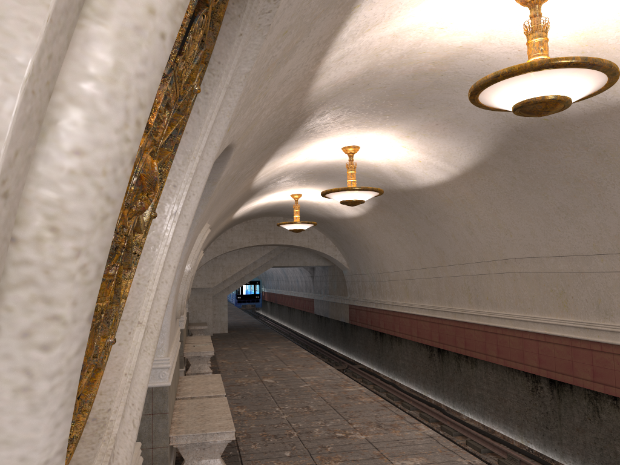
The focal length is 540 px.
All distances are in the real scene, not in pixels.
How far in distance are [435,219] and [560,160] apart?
414 centimetres

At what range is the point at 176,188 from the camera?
126cm

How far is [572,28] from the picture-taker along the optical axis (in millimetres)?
4489

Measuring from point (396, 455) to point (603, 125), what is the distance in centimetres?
413

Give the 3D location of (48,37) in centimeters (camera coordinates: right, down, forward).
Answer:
(-12, -9, 24)

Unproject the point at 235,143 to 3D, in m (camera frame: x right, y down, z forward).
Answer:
(-0.51, -0.61, 3.68)

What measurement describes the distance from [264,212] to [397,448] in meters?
11.1

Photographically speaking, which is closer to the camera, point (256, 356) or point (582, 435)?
point (582, 435)

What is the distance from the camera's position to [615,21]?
14.1 feet

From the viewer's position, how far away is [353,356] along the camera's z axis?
62.1 feet

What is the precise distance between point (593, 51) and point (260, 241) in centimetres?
1385

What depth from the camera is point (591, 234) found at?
700cm

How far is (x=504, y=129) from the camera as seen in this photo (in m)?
6.71

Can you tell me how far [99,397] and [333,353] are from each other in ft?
65.9

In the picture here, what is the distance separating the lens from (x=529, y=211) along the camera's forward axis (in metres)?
7.90

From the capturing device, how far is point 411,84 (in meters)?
5.85

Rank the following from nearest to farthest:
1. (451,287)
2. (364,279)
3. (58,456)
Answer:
(58,456) → (451,287) → (364,279)

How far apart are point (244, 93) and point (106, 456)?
1868 millimetres

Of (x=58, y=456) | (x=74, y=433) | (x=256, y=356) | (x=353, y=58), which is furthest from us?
(x=256, y=356)

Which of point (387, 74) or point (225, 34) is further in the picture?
point (387, 74)

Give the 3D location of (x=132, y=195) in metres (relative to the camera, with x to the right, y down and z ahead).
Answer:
(-0.25, -0.05, 0.77)

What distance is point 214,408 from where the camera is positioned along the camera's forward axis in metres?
5.96

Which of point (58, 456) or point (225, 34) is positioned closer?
point (58, 456)
